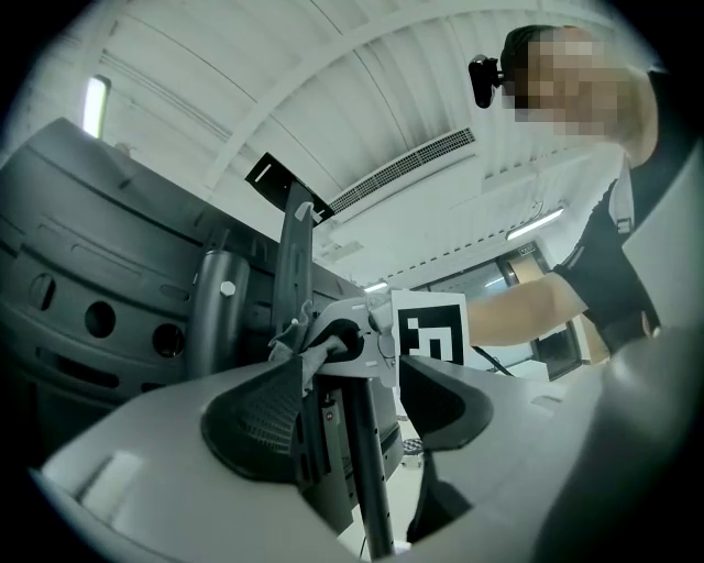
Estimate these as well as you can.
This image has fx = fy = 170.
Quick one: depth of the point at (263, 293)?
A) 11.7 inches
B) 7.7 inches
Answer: A
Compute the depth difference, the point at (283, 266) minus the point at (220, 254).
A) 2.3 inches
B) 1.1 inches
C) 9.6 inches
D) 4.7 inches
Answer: D
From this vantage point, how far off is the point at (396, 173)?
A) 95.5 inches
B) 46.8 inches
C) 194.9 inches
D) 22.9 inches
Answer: B
